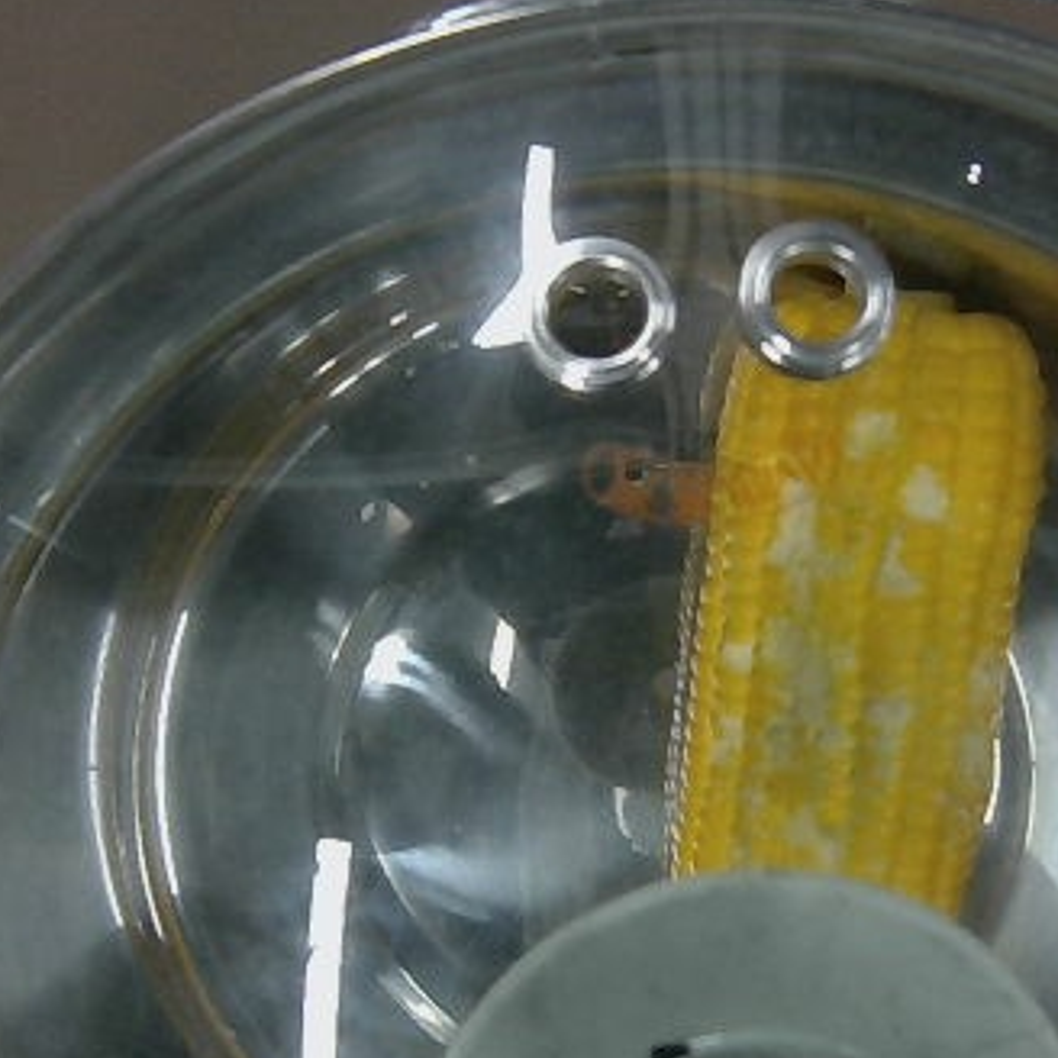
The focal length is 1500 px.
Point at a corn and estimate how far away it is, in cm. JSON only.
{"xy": [882, 488], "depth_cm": 21.7}
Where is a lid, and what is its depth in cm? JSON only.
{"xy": [208, 691], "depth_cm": 25.6}
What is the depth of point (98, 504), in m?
0.20
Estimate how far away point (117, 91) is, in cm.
29.5
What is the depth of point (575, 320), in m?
0.22
